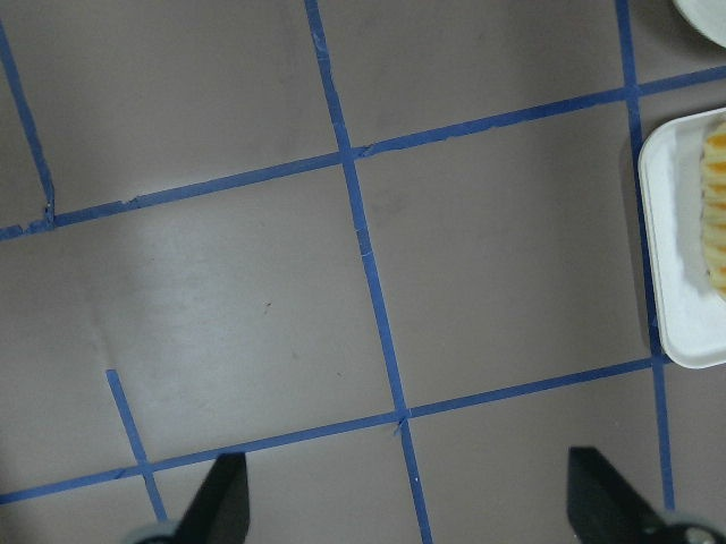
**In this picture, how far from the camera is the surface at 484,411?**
~489 millimeters

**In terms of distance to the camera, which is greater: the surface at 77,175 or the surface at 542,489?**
the surface at 542,489

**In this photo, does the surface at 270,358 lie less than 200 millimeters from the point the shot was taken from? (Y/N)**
N

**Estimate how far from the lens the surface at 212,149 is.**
~433 millimeters

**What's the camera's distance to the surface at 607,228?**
~454 millimeters

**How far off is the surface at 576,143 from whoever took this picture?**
~438 millimeters

